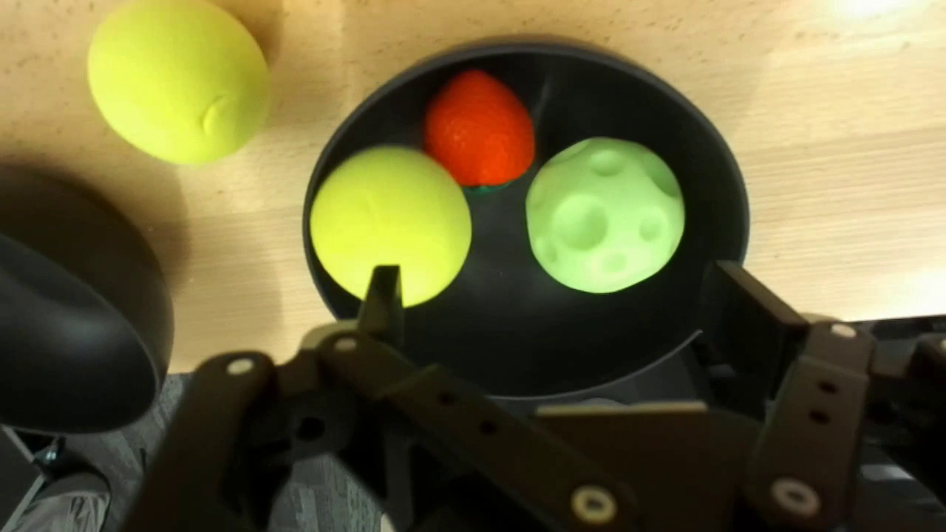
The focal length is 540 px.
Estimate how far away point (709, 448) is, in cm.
8.4
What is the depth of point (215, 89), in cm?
18.9
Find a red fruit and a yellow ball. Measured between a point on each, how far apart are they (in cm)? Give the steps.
Red fruit: pixel (477, 126), depth ≈ 20.3 cm
Yellow ball: pixel (179, 74), depth ≈ 18.3 cm
Gap across the image ≈ 10.1 cm
Depth gap = 20.3 - 18.3 = 2.0 cm
Straight-line distance = √(gap across the image² + depth gap²) = √(10.1² + 2.0²) = 10.3 cm
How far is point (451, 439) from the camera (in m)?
0.078
